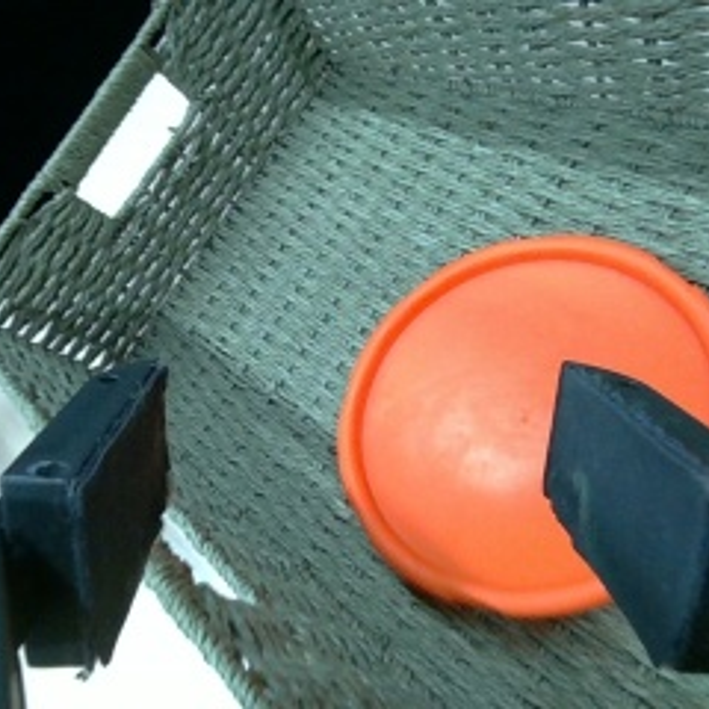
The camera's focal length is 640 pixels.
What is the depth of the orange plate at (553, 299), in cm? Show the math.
Real span ≈ 14.5 cm
Edge pixels: (398, 568), (667, 270)
Span in pixels = √((667 − 398)² + (568 − 270)²) = 401 px
Depth = focal length × real span / span in pixels = 640 × 14.5 / 401 = 23.1 cm
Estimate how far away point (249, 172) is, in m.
0.407
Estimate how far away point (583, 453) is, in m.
0.092
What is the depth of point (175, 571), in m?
0.196
